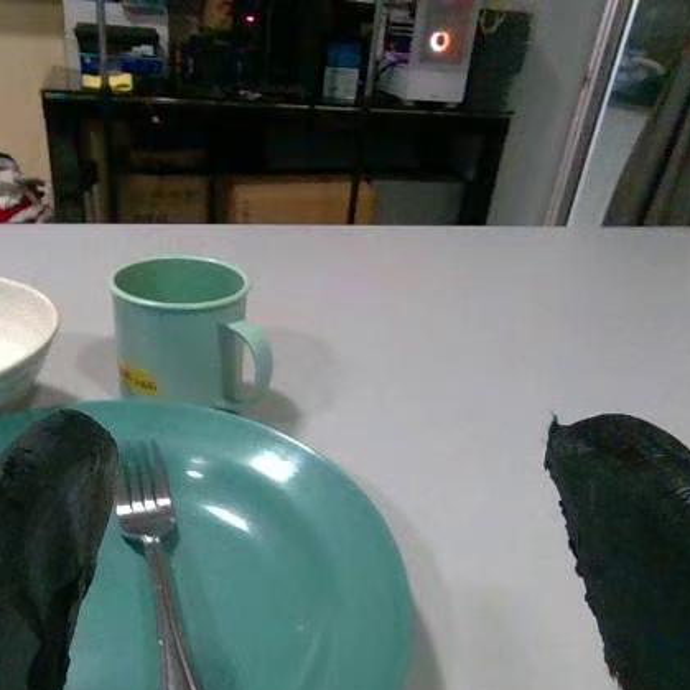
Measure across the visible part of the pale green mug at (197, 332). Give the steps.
Actual size ≈ 7.5 cm
Endpoints: (117, 341), (257, 327)
Size in the image = √((257 − 117)² + (341 − 327)²) = 141 px
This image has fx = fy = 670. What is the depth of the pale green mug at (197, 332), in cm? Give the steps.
Distance from the camera = focal length × actual size ÷ size in the image = 670 × 7.5 ÷ 141 = 35.6 cm
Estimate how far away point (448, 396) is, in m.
0.427
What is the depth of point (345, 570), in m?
0.256
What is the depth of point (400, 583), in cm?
24.1
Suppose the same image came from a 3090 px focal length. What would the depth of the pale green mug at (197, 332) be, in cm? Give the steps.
Distance from the camera = focal length × actual size ÷ size in the image = 3090 × 7.5 ÷ 141 = 164.4 cm
